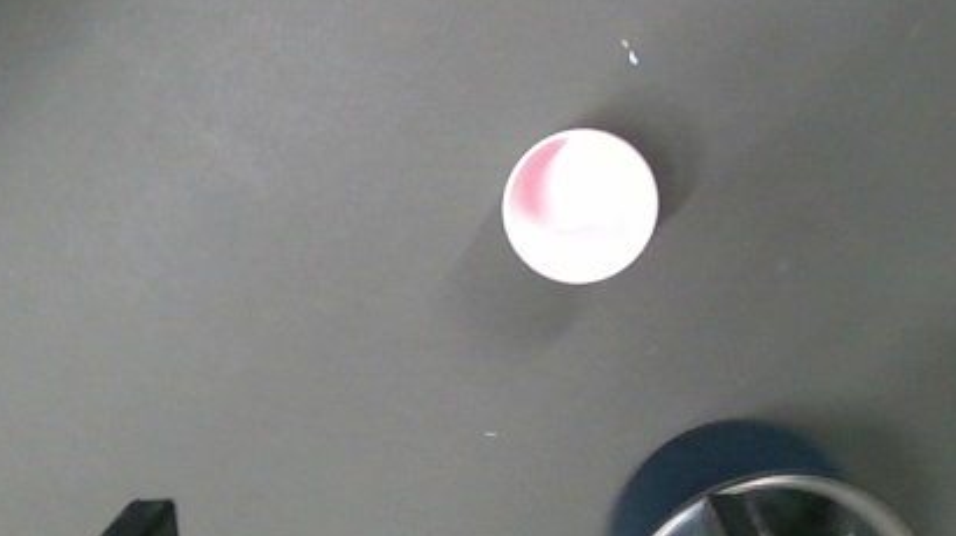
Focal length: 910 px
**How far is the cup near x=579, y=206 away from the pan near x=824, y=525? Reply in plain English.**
Estimated: 21.4 cm.

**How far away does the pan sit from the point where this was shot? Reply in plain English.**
47.5 cm or so.

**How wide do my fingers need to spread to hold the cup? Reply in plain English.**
Around 8.5 cm across.

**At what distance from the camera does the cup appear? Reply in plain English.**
I'd estimate 50.6 cm.

